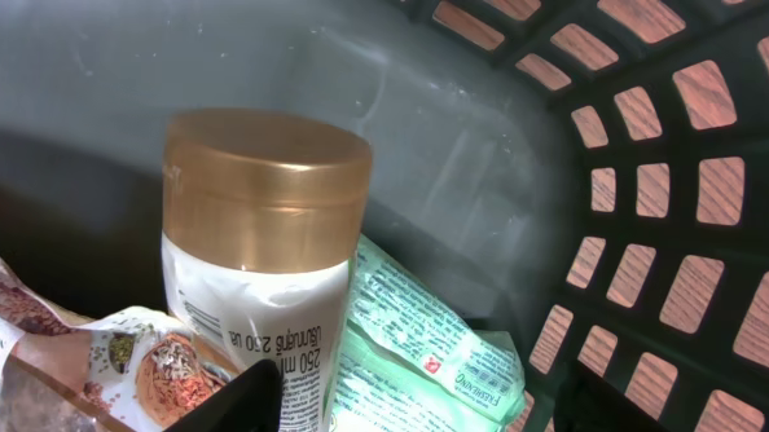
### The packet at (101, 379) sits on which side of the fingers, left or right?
left

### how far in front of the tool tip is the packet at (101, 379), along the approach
1.5 cm

